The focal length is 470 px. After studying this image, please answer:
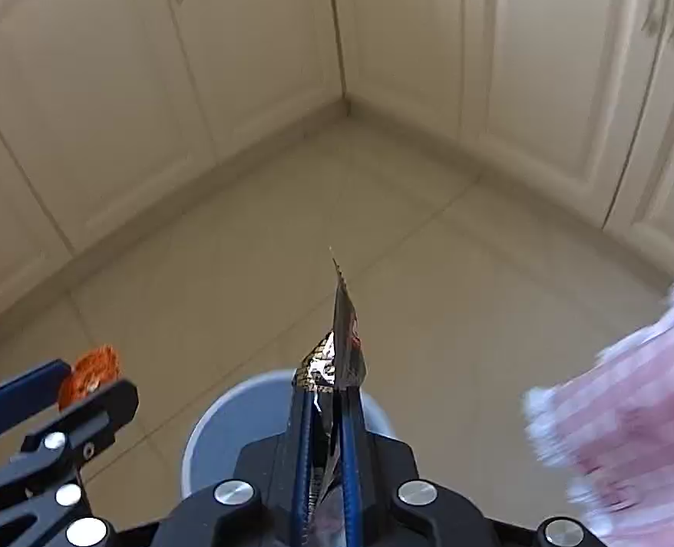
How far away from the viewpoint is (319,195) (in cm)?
117.0

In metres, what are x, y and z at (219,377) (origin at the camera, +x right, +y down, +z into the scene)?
(-0.220, 0.196, 0.862)

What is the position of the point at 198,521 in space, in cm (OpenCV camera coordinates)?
(-2.2, 4.0, 6.6)

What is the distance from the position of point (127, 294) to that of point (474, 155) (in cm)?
88.5

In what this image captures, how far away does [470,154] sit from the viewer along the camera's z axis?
3.593 ft

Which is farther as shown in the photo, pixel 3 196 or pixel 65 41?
pixel 3 196

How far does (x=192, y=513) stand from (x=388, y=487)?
36mm

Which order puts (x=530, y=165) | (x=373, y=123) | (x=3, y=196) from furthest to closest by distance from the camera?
(x=373, y=123) → (x=530, y=165) → (x=3, y=196)

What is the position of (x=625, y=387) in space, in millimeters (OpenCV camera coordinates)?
(164, 64, 228)

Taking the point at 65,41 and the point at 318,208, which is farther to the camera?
the point at 318,208

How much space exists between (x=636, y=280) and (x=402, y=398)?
1.944ft

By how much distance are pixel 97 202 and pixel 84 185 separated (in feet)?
0.187

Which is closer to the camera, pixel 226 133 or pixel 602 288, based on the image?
pixel 602 288

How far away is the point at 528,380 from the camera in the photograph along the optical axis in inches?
31.09

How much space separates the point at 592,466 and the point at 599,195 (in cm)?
75.4

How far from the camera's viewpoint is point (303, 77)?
3.919 ft

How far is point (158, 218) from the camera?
44.64 inches

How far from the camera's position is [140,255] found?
3.618 feet

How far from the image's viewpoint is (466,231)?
104.3 cm

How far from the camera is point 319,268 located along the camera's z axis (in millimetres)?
1012

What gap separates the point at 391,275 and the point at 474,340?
0.225m

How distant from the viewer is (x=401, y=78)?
1115 millimetres

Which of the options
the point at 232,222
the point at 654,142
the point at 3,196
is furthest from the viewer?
the point at 232,222
